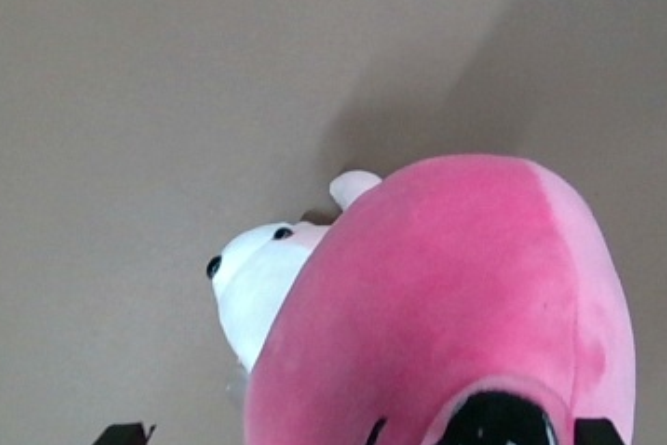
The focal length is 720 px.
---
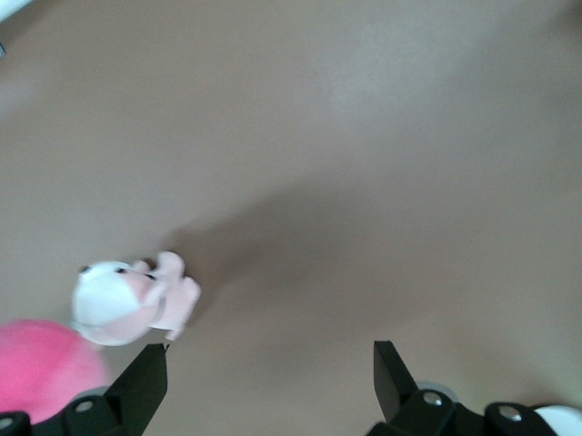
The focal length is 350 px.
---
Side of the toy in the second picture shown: left.
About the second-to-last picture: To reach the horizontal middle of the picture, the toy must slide left.
